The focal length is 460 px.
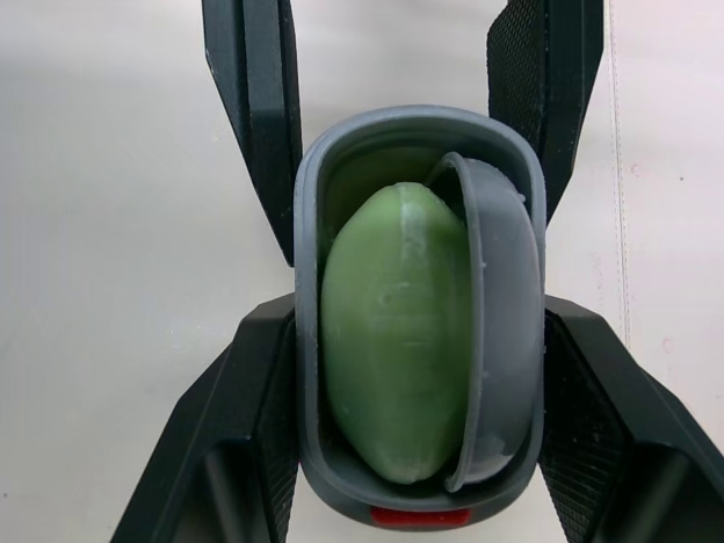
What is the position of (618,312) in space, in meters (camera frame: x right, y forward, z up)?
(0.120, 0.209, -0.019)

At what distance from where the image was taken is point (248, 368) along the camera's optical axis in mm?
64

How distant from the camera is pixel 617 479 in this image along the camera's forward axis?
0.191 feet

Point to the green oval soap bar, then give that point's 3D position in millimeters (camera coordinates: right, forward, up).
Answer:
(392, 341), at (4, 63, -10)

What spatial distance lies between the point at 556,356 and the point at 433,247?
0.089 feet

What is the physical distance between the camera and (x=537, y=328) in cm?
6.2

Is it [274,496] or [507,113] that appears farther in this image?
[507,113]

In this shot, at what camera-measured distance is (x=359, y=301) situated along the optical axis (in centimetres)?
6.5

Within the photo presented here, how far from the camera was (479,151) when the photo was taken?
7.9cm

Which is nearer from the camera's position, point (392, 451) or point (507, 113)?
point (392, 451)

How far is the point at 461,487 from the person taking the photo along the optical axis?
2.66 inches

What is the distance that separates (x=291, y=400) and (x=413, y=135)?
49 mm

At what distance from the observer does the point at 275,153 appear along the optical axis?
0.08 meters

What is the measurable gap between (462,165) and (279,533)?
0.06m

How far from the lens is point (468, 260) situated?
0.06m

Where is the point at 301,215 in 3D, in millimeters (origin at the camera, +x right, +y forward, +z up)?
(-10, 72, 9)

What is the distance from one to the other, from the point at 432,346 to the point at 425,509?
0.083ft
